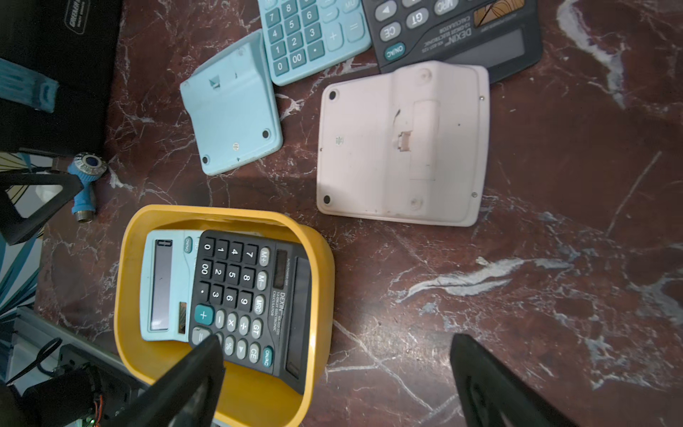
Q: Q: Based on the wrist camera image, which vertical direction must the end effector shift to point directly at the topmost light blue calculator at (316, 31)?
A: up
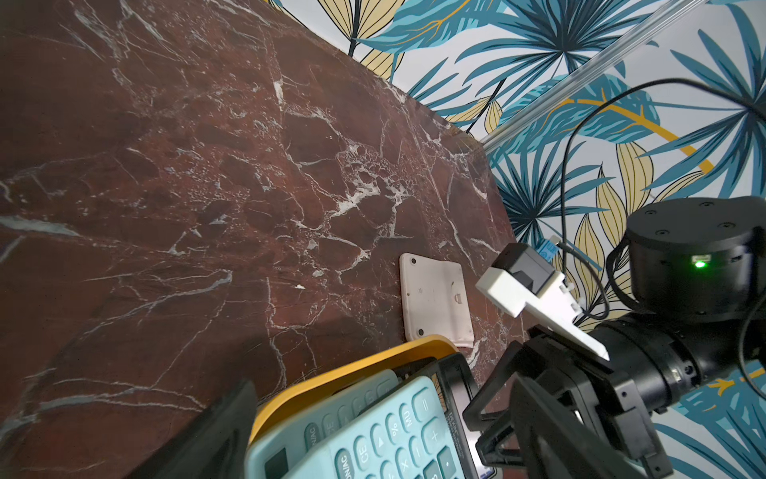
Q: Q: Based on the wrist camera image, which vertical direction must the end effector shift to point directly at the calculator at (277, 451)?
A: down
